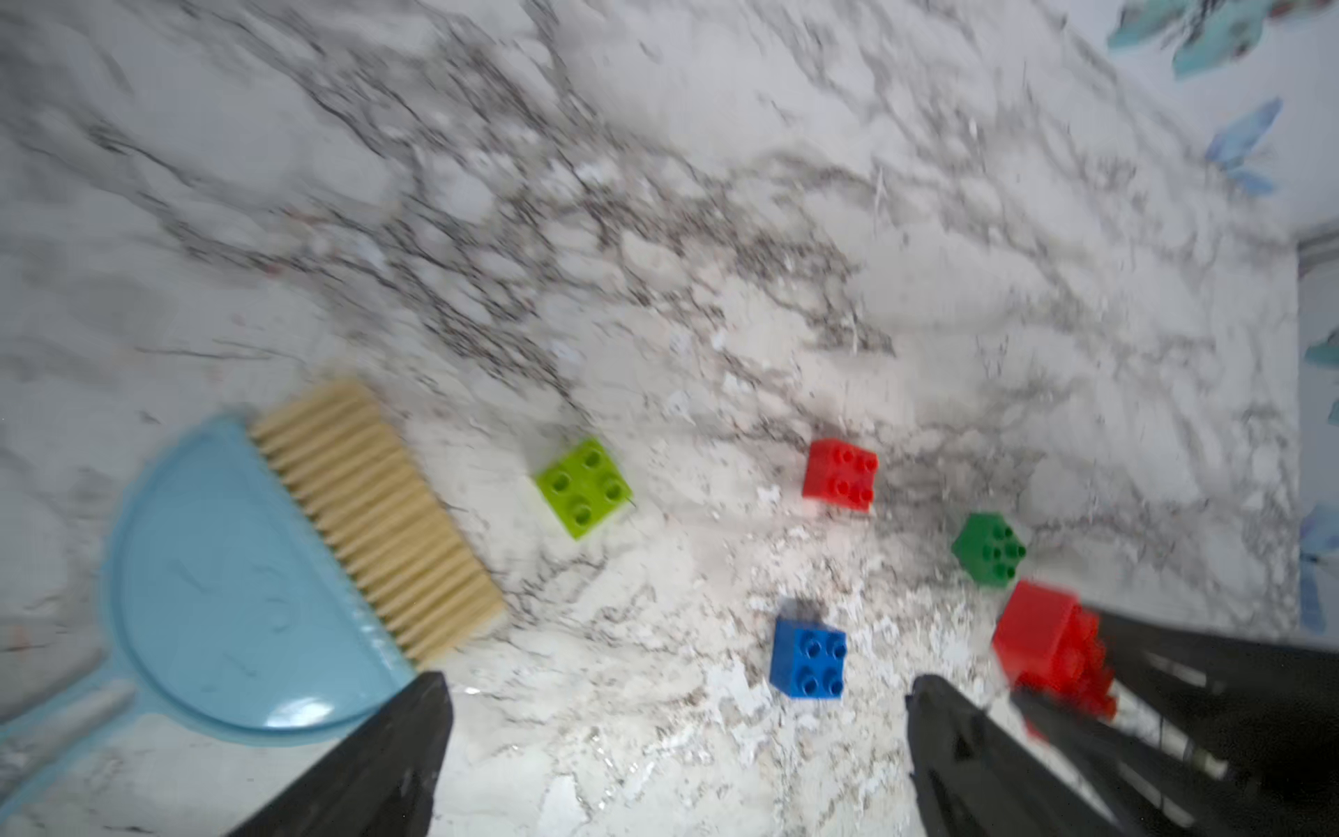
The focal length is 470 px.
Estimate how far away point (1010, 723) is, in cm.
31.1
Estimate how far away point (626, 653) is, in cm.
22.3
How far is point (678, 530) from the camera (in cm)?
23.6
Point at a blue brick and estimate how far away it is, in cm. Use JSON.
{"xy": [806, 649], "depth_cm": 23.8}
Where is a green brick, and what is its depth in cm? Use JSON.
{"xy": [583, 486], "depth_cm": 20.6}
